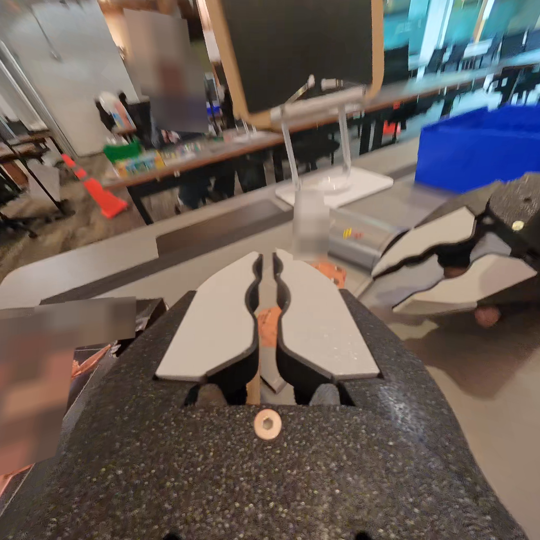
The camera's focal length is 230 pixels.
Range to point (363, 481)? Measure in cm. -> 4.2
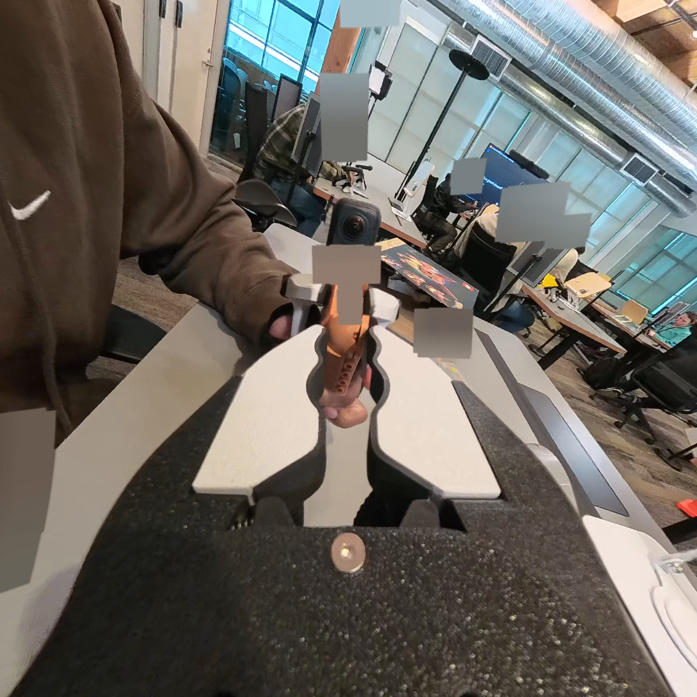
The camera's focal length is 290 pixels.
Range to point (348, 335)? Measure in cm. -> 14.2
